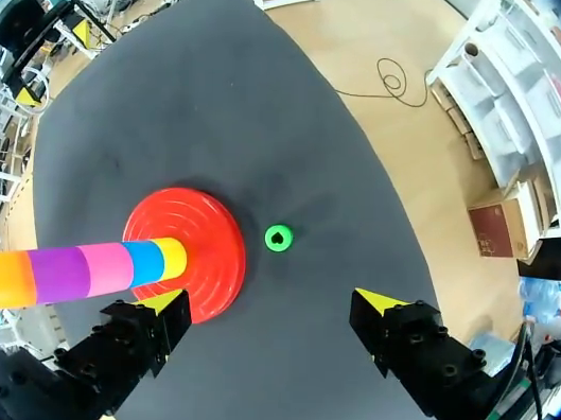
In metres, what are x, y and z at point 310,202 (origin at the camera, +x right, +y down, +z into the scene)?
(0.034, -0.009, 0.257)

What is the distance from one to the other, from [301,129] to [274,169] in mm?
62

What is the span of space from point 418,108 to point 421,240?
0.764 metres

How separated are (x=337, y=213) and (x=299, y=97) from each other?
161 mm

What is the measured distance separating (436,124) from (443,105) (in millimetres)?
171

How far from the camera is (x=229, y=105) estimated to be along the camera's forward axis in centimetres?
27.8

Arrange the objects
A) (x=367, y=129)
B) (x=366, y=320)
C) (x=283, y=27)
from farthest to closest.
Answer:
(x=283, y=27) > (x=367, y=129) > (x=366, y=320)

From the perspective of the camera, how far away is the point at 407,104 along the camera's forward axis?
3.460ft

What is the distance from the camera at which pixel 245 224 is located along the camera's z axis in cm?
26.0

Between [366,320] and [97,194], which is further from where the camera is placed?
[97,194]

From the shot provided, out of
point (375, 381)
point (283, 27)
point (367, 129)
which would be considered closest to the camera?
point (375, 381)

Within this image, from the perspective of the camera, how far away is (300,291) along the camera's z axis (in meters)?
0.247

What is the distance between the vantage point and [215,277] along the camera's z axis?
235 millimetres

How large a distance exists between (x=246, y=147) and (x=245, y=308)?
19.6 centimetres

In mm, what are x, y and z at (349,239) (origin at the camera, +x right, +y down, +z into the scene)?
(79, 33, 249)

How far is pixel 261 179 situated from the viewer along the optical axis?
26.4cm

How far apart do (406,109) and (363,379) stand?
1.310m

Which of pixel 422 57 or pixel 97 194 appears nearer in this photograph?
pixel 97 194

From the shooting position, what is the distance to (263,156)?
0.267 m

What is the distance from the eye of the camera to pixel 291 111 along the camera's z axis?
0.887 feet

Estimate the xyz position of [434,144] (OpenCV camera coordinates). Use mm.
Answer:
(876, -377, 1023)

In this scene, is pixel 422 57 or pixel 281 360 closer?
pixel 281 360

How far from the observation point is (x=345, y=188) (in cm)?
25.5
